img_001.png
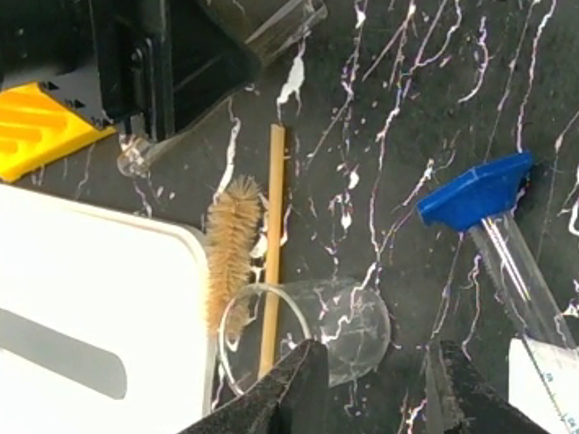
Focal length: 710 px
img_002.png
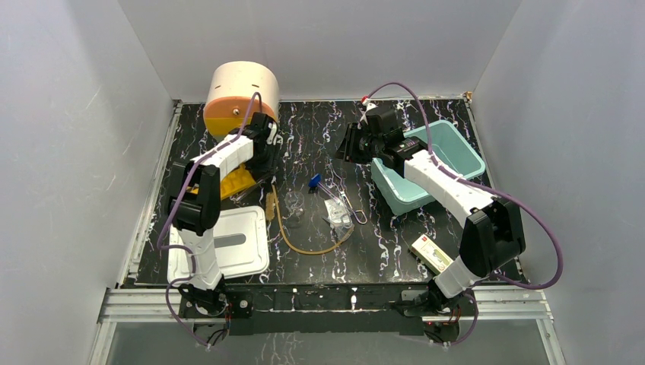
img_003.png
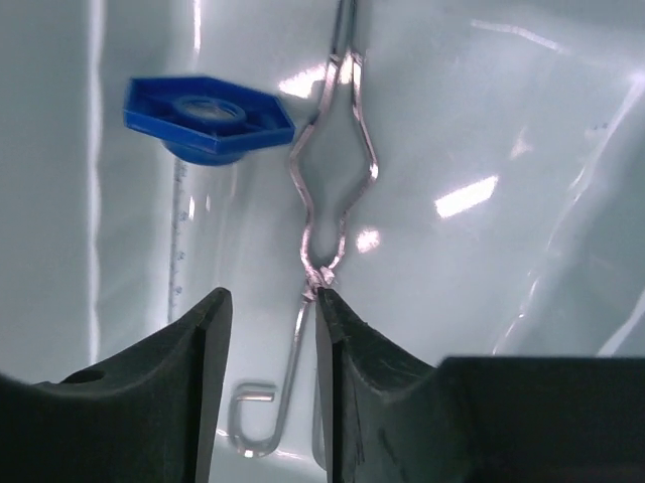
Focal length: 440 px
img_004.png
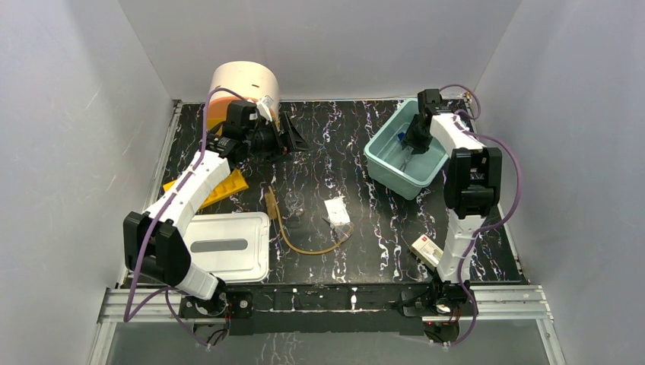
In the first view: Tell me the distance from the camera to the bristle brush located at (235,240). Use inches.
16.1 inches
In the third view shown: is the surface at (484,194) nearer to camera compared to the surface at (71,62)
nope
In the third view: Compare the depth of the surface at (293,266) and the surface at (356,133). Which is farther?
the surface at (293,266)
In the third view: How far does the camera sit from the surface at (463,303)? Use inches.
7.4 inches
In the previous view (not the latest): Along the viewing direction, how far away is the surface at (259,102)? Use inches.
6.0 inches
